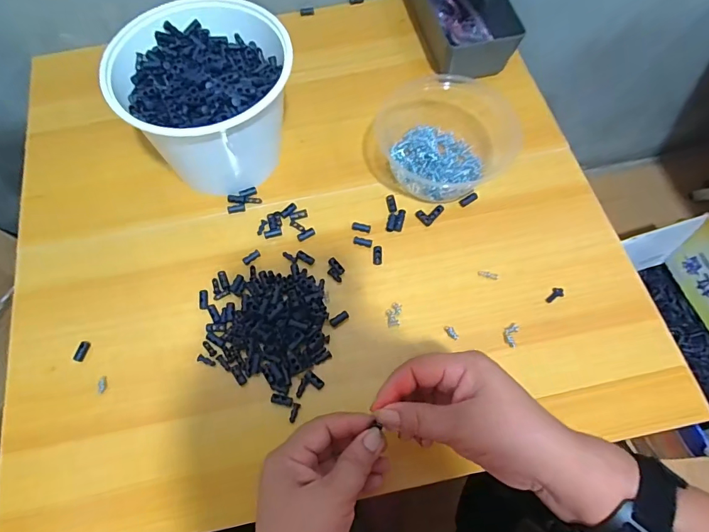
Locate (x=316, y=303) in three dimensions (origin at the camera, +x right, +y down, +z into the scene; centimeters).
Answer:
(-3.6, 3.6, 39.9)

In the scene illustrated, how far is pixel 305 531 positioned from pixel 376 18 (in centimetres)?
60.7

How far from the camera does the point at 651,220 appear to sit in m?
1.068

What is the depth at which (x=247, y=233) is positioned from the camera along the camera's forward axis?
44.3cm

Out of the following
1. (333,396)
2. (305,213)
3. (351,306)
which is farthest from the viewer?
(305,213)

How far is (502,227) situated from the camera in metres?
0.450

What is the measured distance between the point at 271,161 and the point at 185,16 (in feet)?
0.506

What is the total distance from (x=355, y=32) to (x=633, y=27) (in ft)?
1.535

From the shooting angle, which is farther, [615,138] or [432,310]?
[615,138]

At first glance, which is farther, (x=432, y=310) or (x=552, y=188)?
(x=552, y=188)

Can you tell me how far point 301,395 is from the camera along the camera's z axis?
1.207ft

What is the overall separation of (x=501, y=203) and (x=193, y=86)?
317 mm

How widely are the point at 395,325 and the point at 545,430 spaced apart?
16.8 cm

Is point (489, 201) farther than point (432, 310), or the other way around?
point (489, 201)

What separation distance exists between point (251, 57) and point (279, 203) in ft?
0.470

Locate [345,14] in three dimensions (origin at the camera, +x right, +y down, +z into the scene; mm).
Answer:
(-13, -327, 607)

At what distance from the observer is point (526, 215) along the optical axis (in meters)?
0.456

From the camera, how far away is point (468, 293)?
0.419 meters

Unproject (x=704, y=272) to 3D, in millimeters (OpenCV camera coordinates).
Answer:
(677, 19, 881)

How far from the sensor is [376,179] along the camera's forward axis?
0.478 m

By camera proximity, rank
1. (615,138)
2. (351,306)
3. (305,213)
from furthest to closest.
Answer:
(615,138)
(305,213)
(351,306)

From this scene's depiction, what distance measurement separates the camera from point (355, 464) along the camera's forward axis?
0.273 meters

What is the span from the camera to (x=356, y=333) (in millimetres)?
396
